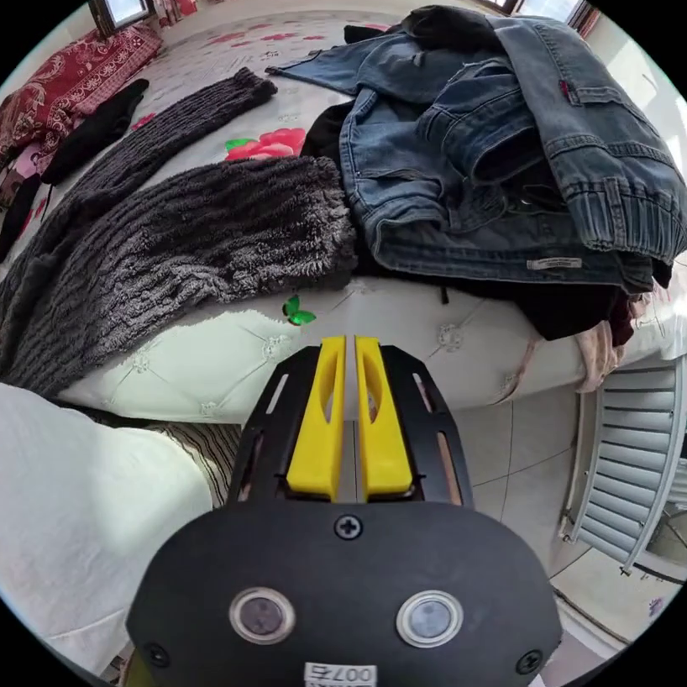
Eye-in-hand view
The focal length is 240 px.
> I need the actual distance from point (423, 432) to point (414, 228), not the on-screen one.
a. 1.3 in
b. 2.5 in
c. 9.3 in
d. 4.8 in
c
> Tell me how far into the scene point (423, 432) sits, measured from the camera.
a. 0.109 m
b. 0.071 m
b
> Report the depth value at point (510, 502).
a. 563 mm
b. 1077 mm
b
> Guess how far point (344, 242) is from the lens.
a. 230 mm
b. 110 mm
a
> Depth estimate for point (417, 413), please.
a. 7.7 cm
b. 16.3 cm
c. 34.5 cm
a
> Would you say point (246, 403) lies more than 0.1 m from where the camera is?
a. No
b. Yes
b
